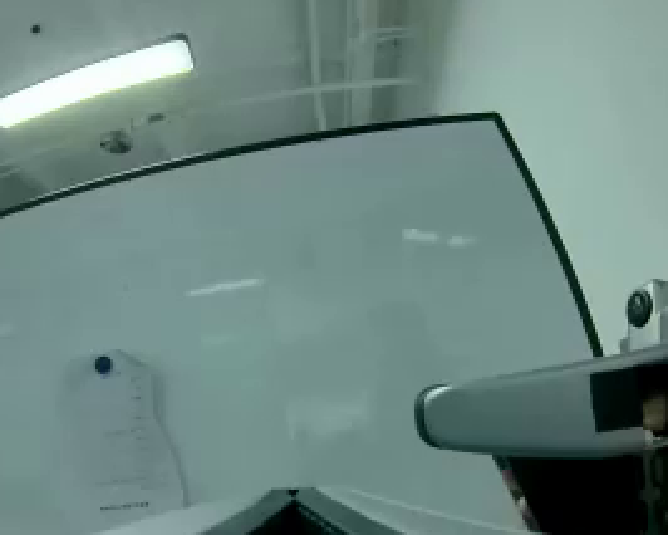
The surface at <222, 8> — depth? 213.4cm.
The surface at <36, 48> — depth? 196.8cm.
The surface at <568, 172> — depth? 130.9cm.
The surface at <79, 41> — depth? 204.0cm.
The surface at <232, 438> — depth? 50.9cm.
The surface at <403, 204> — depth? 67.8cm.
